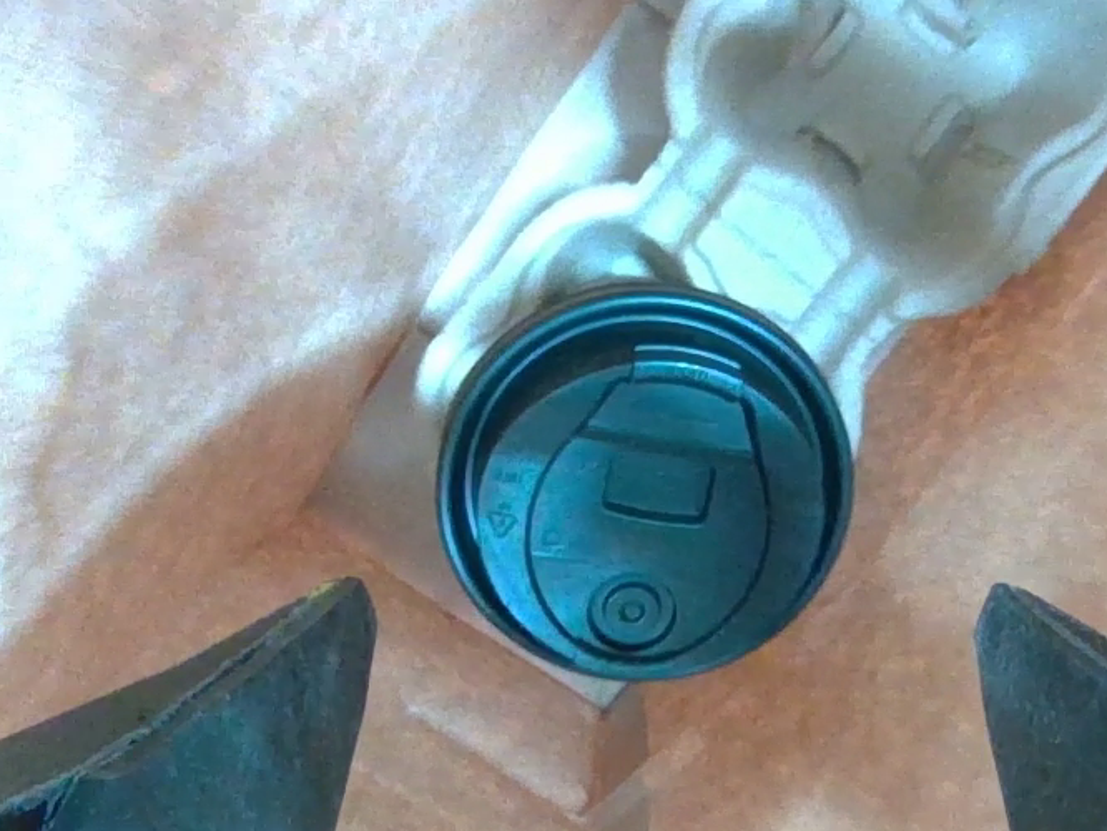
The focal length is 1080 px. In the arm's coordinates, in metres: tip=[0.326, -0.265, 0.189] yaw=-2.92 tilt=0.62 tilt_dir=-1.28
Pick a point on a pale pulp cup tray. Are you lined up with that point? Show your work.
Pale pulp cup tray: pixel (901, 67)
Going straight down, the gripper lands at: (694, 477)
Gap right in the picture ~ 0.052 m
Gap up in the picture ~ 0.090 m
Picture right, in the arm's axes = (cos(yaw), sin(yaw)) = (cos(-2.92), sin(-2.92)) = (-0.976, -0.220)
Picture up, in the arm's axes = (-sin(yaw), cos(yaw)) = (0.220, -0.976)
Move = gap right * picture right + gap up * picture up = 0.052 * (-0.976, -0.220) + 0.090 * (0.220, -0.976) = (-0.031, -0.099) m
New position = tip + move = (0.326, -0.265) + (-0.031, -0.099) = (0.295, -0.364) m
Length of the move = sqrt((-0.031)**2 + (-0.099)**2) = 0.104 m
Lined up (within 0.02 m)? 0.104 >= 0.02, so no
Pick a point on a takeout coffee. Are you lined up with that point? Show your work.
Takeout coffee: pixel (645, 482)
Going straight down, the gripper lands at: (694, 477)
Gap right in the picture ~ -0.009 m
Gap up in the picture ~ -0.001 m
Picture right, in the arm's axes = (cos(yaw), sin(yaw)) = (cos(-2.92), sin(-2.92)) = (-0.976, -0.220)
Picture up, in the arm's axes = (-sin(yaw), cos(yaw)) = (0.220, -0.976)
Move = gap right * picture right + gap up * picture up = -0.009 * (-0.976, -0.220) + (-0.001) * (0.220, -0.976) = (0.009, 0.003) m
New position = tip + move = (0.326, -0.265) + (0.009, 0.003) = (0.335, -0.262) m
Length of the move = sqrt(0.009**2 + 0.003**2) = 0.009 m
Lined up (within 0.02 m)? 0.009 < 0.02, so yes
